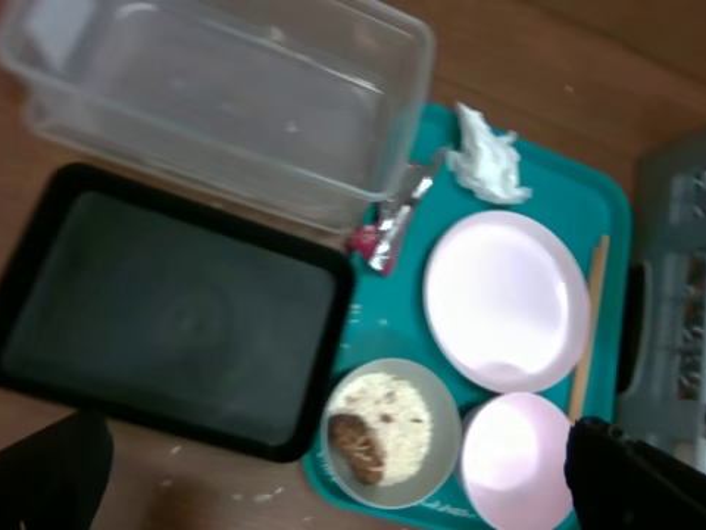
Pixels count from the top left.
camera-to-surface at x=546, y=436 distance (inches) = 17.9
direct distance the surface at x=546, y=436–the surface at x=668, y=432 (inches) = 4.3
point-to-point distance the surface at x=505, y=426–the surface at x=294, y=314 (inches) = 9.0
